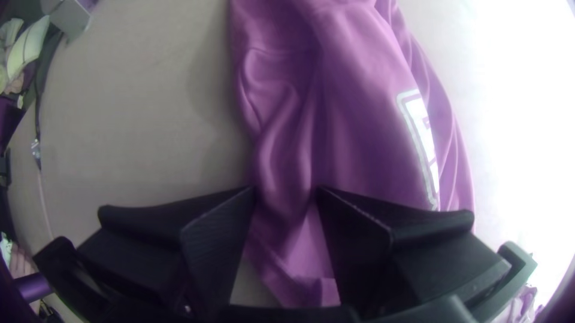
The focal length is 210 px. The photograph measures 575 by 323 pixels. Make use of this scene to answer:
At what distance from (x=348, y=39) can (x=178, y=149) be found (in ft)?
0.411

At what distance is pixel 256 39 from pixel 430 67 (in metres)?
0.130

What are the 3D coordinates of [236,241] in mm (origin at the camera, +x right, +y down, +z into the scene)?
(-22, 44, 77)

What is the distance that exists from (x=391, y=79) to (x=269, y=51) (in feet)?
0.238

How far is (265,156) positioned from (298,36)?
0.075m

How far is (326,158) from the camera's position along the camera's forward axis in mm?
104

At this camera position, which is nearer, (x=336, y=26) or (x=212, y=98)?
(x=336, y=26)

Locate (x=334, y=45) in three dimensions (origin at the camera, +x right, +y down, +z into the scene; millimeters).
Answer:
(24, -48, 98)

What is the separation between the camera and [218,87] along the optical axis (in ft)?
0.433

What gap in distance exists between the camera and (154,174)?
0.121m

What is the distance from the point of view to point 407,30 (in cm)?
12.8

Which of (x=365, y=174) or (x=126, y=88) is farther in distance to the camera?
(x=126, y=88)

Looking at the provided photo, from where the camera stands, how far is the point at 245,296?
0.112m

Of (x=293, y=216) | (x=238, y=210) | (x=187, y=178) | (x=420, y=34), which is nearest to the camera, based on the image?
(x=238, y=210)

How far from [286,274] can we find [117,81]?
19.4 centimetres

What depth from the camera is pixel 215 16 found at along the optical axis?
14.1 cm

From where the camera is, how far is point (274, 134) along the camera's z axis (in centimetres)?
10.9

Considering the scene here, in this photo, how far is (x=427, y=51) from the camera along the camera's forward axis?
0.150 meters

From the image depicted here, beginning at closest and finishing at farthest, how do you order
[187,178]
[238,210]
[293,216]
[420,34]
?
[238,210]
[293,216]
[187,178]
[420,34]

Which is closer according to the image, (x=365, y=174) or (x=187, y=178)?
(x=365, y=174)

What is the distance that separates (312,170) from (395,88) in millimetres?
62

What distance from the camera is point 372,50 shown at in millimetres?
100

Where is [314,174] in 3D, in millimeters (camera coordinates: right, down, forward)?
(13, 19, 104)
